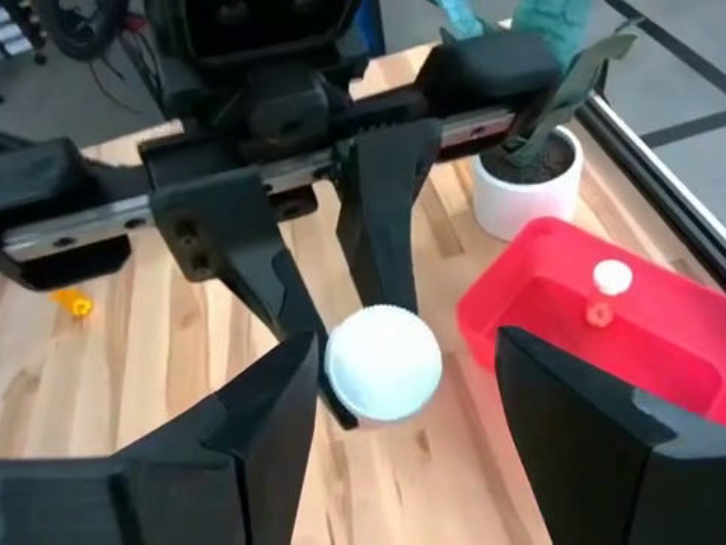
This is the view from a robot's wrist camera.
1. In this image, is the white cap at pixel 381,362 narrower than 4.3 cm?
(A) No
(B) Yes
B
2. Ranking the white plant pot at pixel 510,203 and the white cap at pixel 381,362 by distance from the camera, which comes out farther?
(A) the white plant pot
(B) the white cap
A
